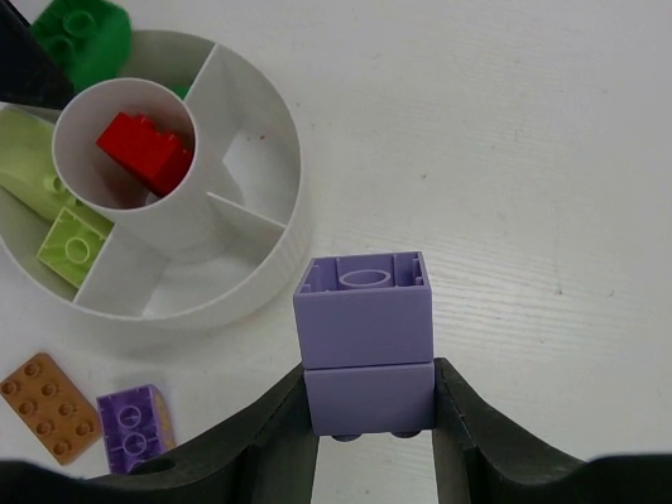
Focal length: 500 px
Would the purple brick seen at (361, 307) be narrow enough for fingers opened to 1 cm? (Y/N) N
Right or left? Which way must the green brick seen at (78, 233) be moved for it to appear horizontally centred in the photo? right
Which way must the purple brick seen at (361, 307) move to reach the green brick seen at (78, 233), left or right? left
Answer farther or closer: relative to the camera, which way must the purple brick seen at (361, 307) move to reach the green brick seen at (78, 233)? farther
